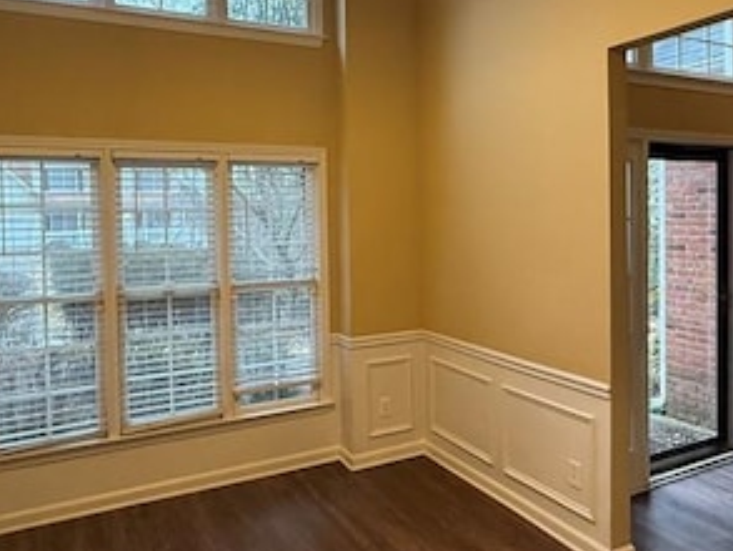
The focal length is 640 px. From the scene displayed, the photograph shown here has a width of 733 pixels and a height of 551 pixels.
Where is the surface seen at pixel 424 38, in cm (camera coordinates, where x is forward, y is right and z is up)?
(404, 39, 156)

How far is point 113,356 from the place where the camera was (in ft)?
12.0

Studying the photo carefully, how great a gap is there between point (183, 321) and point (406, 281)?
1.40m

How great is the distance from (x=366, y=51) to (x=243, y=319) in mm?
1840

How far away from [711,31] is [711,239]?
4.50ft

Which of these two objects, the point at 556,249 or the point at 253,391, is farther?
the point at 253,391

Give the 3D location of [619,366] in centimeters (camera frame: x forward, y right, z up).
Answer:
(282, 115, -40)

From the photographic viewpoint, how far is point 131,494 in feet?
12.4

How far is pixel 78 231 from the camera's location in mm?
3559

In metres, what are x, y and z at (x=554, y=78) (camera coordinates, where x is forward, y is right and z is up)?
(2.98, 0.93, 0.96)

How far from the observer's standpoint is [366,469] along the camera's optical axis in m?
4.10

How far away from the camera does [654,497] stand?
11.5 feet

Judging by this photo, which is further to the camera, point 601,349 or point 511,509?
point 511,509

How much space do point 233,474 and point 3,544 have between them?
116 cm

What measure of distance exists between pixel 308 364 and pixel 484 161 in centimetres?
172

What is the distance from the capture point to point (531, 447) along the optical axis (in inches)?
131

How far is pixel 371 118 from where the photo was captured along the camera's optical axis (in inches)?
159

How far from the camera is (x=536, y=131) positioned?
10.2 ft

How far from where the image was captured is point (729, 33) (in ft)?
13.0

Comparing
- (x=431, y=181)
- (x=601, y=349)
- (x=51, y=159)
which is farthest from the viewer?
(x=431, y=181)

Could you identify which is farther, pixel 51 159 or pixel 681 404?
pixel 681 404

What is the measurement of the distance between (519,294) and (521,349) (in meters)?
0.29

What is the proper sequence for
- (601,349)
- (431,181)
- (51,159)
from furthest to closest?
(431,181) > (51,159) > (601,349)
